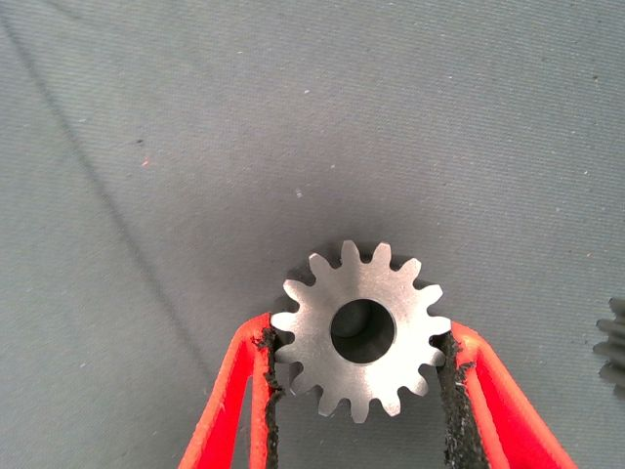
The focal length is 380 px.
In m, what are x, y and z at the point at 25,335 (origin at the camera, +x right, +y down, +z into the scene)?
(-0.081, 0.027, 0.104)

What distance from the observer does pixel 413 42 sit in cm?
11.7

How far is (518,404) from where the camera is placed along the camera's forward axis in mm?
70

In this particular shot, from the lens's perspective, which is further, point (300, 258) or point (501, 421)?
point (300, 258)

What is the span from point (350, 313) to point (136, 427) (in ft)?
0.23

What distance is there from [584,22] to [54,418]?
20.2 centimetres

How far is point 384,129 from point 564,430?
11.3cm

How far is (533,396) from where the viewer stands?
12.1cm

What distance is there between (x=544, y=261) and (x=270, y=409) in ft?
0.33

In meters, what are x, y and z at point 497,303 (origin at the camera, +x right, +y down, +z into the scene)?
(0.056, 0.021, 0.119)

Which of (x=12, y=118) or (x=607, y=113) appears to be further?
(x=607, y=113)

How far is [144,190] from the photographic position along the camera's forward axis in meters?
0.11

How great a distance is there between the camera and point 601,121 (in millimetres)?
124

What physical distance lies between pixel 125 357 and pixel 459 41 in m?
0.14

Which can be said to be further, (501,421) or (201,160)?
(201,160)

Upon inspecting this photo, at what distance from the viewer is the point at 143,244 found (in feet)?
0.35

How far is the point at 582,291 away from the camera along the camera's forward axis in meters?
0.12

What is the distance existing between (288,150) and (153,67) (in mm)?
45

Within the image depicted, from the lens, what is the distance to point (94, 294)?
10.5cm

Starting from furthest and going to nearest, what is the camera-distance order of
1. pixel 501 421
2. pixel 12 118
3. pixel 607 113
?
1. pixel 607 113
2. pixel 12 118
3. pixel 501 421

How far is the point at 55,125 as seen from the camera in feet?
0.34

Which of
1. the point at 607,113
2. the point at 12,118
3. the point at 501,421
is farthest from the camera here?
the point at 607,113

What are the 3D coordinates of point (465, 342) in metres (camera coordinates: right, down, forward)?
(0.033, 0.024, 0.086)
